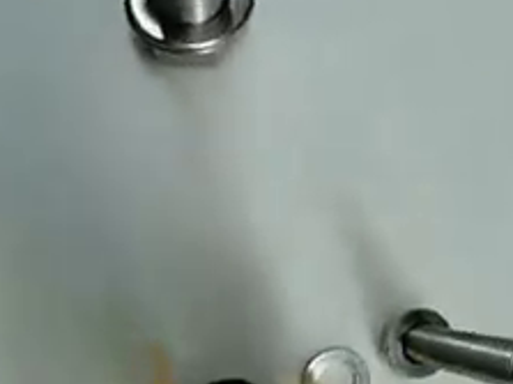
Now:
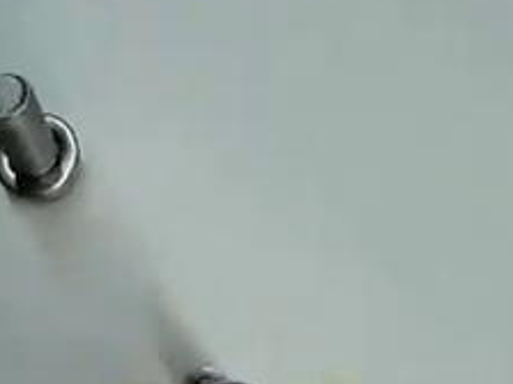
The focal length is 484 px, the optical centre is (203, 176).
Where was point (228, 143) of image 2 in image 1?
[421, 22]
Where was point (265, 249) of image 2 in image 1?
[466, 159]
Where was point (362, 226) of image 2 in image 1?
out of view
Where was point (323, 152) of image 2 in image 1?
out of view
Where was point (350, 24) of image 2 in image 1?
out of view
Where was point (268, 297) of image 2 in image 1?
[467, 222]
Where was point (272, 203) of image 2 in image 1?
[473, 102]
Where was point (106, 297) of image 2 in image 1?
[266, 205]
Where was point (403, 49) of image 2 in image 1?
out of view
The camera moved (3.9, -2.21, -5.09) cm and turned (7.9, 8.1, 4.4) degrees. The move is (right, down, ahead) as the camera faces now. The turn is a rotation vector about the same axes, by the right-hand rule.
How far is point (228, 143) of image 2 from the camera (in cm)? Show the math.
Same point in image 1: (421, 22)
Lens distortion: too large to triangulate
Depth ≈ 21.8 cm
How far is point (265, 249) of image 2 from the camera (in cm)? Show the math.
Same point in image 1: (466, 159)
Lens distortion: too large to triangulate
Depth ≈ 20.3 cm
